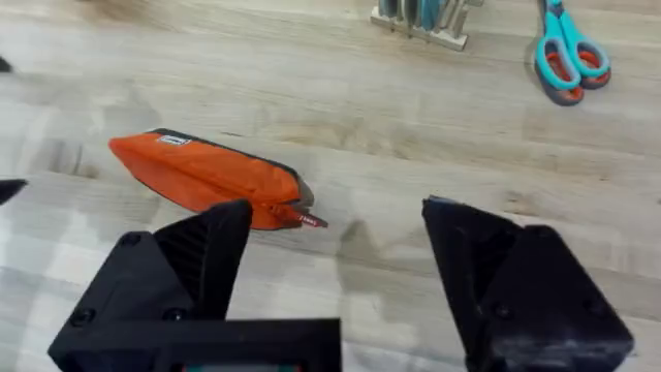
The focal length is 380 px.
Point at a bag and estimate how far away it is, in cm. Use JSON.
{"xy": [202, 175], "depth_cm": 41.2}
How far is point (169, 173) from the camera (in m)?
0.425
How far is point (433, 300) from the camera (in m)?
0.436
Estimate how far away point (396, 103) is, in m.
0.484
